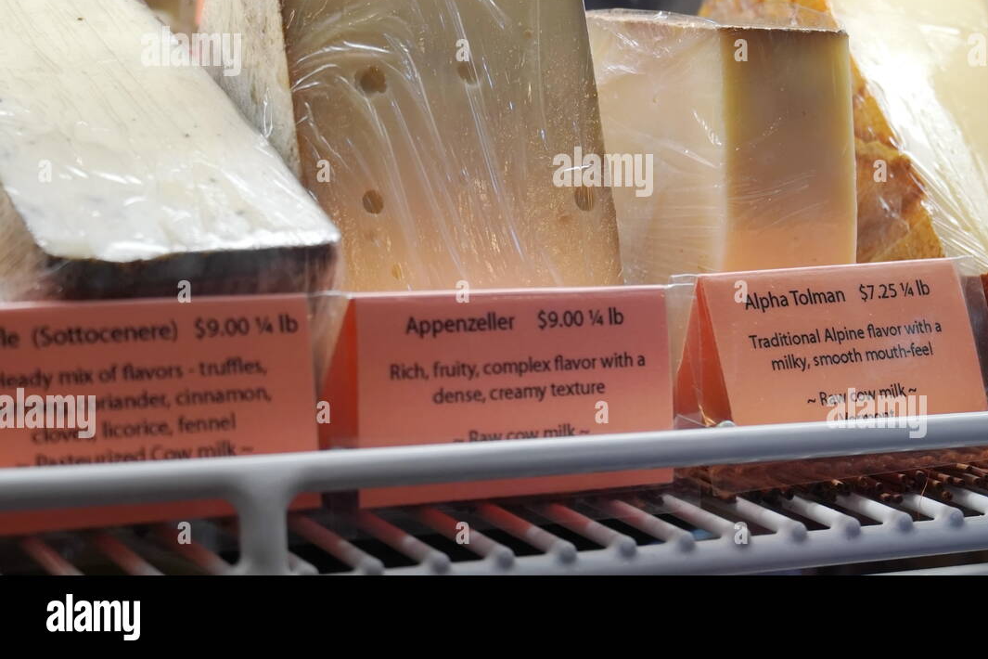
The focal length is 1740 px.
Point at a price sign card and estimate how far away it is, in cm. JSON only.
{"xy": [501, 375], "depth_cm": 43.6}
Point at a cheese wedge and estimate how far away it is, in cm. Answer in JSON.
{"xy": [426, 82], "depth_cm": 50.1}
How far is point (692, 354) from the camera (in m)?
0.47
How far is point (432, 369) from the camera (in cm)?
43.1
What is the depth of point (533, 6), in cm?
51.8
